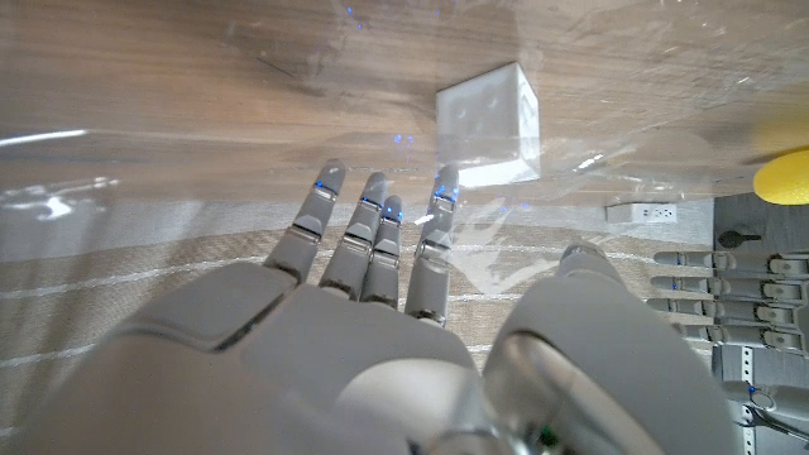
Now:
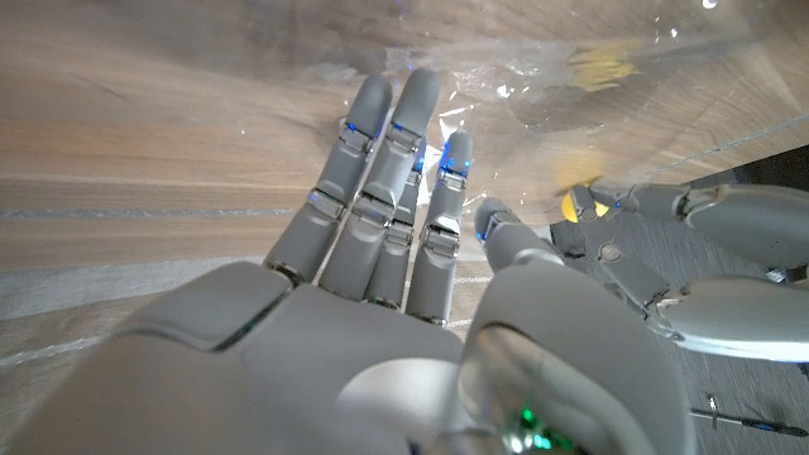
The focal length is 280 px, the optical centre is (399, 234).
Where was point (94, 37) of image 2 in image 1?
[275, 23]
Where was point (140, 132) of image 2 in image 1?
[297, 102]
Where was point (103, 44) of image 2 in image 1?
[280, 29]
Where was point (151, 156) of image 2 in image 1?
[302, 122]
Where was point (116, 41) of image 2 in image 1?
[290, 24]
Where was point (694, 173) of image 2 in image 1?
out of view
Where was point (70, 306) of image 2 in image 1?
[242, 231]
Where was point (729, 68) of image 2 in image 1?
out of view
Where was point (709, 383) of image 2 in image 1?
out of view
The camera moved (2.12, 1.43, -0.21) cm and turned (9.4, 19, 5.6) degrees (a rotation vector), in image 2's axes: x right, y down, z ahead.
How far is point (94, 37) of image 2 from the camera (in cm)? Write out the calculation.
Match in image 1: (275, 23)
Lens distortion: small, but non-square pixels can throw off triangulation
Depth by eye ≈ 11.7 cm
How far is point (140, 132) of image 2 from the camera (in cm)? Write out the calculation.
Match in image 1: (297, 102)
Lens distortion: small, but non-square pixels can throw off triangulation
Depth by eye ≈ 17.5 cm
